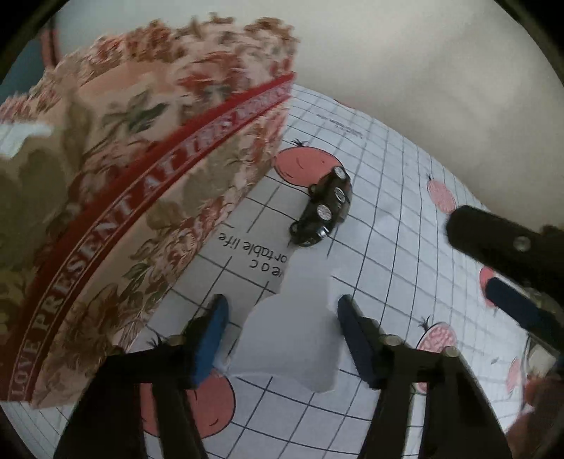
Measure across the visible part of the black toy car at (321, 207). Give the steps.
Actual span ≈ 3.1 cm
Edge pixels: (309, 201), (344, 218)
Span in pixels = sqrt((344 - 309)^2 + (218 - 201)^2) = 39 px
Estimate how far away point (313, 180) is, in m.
0.20
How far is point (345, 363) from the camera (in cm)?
12.7
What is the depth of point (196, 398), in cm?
10.0
